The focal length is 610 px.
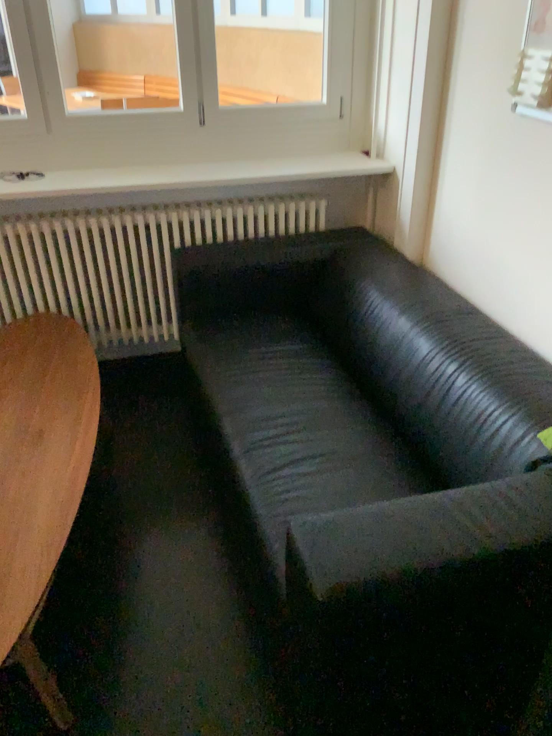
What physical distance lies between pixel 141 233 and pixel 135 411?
760 mm

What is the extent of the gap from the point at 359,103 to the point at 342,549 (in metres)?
2.11

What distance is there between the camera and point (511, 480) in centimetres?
125

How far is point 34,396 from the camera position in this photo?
1.95m

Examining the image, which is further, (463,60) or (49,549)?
(463,60)

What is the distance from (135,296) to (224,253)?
56 centimetres

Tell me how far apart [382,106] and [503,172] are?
943 millimetres

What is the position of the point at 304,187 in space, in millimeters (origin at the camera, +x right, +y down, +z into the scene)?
(136, -787, 2781)

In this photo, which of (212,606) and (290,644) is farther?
(212,606)

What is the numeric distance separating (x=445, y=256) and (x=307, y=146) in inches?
35.4

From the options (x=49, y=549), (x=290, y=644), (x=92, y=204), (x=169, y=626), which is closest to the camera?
(x=290, y=644)

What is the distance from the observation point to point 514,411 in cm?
148

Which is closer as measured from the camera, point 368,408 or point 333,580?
point 333,580

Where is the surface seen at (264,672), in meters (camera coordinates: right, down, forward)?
(-0.03, 0.80, 1.56)

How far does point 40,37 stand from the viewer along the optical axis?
7.53 feet

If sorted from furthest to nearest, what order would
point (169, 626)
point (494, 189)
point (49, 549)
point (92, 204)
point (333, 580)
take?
point (92, 204), point (494, 189), point (169, 626), point (49, 549), point (333, 580)

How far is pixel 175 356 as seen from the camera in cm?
296

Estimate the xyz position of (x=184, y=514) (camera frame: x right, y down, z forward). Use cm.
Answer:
(-31, 52, 206)

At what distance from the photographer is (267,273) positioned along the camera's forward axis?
2.47m

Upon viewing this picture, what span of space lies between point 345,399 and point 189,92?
1517 millimetres

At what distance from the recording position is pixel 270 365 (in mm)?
2066

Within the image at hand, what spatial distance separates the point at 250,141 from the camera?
2.67 metres

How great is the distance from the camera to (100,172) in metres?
2.51
